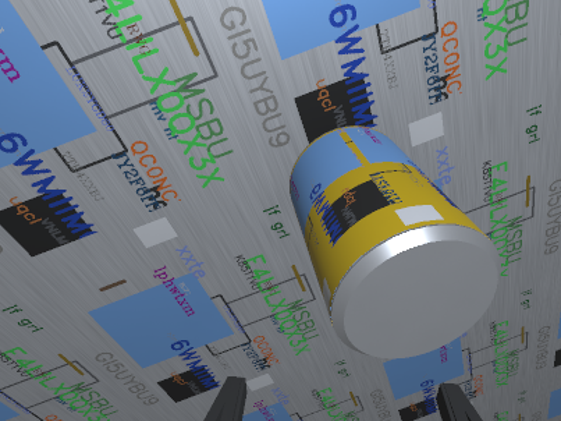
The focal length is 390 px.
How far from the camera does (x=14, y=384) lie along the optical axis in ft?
0.988

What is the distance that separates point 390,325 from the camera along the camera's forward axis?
0.158m

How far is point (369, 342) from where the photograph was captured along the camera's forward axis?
162 millimetres

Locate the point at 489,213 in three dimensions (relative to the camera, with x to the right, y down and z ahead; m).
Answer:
(0.157, 0.002, 0.281)

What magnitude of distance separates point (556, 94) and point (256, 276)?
231 millimetres

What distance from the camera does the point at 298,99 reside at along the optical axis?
21.4 cm

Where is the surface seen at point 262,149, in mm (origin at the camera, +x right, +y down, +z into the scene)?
(-10, -36, 227)

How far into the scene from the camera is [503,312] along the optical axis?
34.9 centimetres

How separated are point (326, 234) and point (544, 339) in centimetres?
35.5

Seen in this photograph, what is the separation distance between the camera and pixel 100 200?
230mm

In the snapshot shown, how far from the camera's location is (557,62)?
0.223 m

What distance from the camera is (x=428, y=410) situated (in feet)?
1.390
